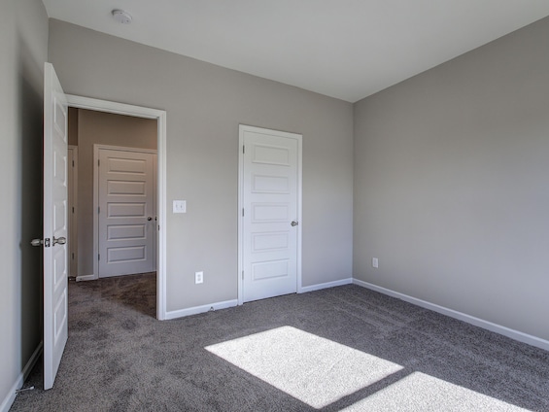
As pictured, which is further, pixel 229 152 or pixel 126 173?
pixel 126 173

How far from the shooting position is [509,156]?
2477 millimetres

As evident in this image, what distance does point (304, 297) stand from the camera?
11.8 feet

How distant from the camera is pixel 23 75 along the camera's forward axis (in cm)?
197

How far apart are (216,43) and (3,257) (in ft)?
7.72

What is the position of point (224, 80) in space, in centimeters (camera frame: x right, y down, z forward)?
(-55, -142, 328)

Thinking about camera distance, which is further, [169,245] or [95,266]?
[95,266]

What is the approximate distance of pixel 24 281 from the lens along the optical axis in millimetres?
1997

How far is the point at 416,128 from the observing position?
3.31 meters

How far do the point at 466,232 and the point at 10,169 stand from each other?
3.67m

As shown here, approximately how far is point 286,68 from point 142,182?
311cm

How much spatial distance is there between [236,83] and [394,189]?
2312 mm

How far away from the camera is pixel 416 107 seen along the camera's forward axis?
330 cm

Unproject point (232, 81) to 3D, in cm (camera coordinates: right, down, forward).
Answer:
(-47, -142, 332)

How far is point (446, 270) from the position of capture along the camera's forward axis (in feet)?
9.81

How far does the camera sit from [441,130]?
305 cm

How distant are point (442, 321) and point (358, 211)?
1.76 metres

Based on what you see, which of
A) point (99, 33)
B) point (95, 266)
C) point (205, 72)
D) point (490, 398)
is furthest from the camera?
point (95, 266)

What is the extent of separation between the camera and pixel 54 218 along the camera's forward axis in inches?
78.2

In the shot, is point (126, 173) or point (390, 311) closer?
point (390, 311)

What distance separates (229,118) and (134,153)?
238 cm

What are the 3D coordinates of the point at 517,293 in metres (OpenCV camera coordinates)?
(2.12, 0.77, 2.43)

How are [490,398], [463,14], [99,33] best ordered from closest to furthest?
[490,398] < [463,14] < [99,33]
